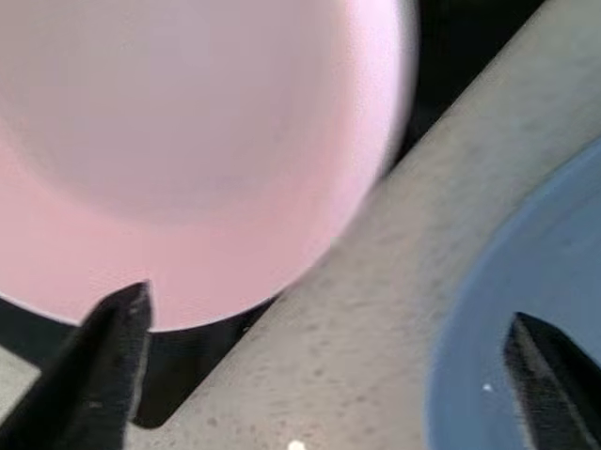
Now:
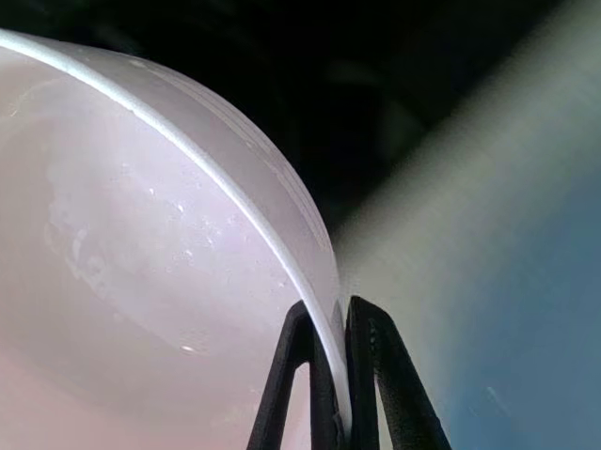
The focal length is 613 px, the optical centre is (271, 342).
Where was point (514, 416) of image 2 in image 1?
[482, 391]
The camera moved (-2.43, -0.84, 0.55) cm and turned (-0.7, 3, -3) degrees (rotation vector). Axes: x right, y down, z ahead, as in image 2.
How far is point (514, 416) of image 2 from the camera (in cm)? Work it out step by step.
In image 1: (482, 391)
Lens distortion: small
With the camera's turn undone = (482, 391) rotated by (0.7, -3, 3) degrees = (444, 393)
Disparity in x = 444 - 514 = -70 px
Pixels from centre = 444 - 271 = 173 px
Depth = (focal length · move right - pixels from centre · move ahead) / disparity = (613 · (-2.43) - 173 · 0.55) / (-70) = (-1489.59 - 95.15) / (-70) = -1584.74 / (-70) = 22.6 cm
